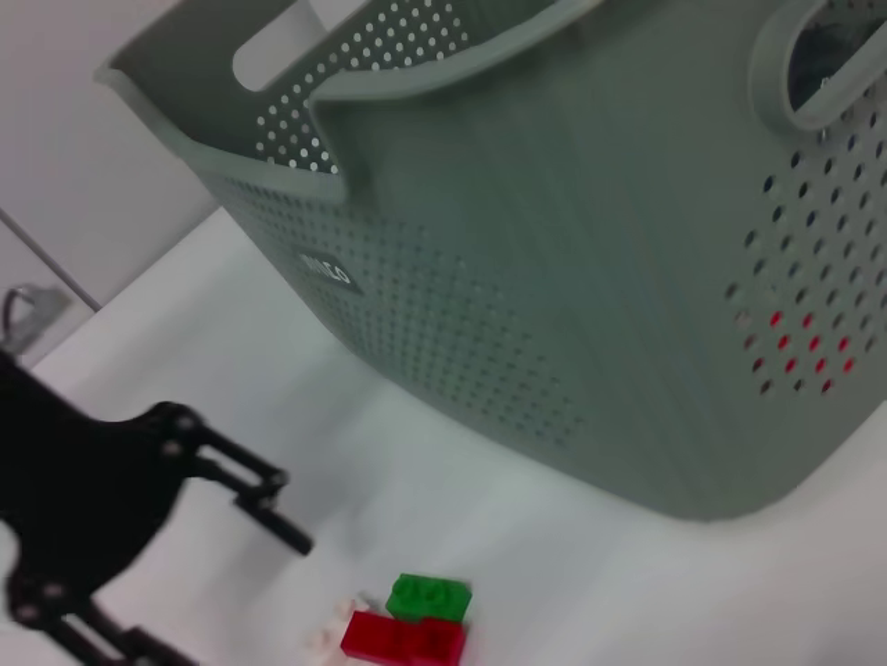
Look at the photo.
Input: In the real world, how wide is the block, in centimeters? Just the number.
Output: 1.6
Input: distance from the storage bin seen at column 555, row 279 to the block seen at column 413, row 618, in centimeters? Just the number.
Output: 17.0
Input: I need to know which of the storage bin and the block is farther from the camera.
Output: block
